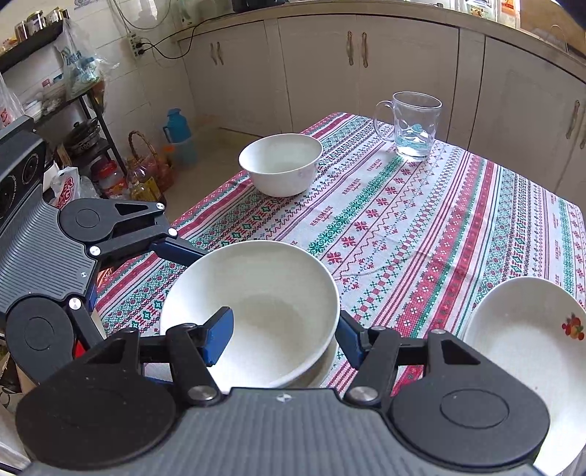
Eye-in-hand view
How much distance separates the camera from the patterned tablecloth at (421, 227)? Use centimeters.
~29.2 cm
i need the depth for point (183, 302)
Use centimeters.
~16.2 cm
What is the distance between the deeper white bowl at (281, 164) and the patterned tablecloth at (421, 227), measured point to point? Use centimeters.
~21.3 cm
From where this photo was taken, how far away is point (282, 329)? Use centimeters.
~17.2 cm
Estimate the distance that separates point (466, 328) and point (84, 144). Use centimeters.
~157.3 cm
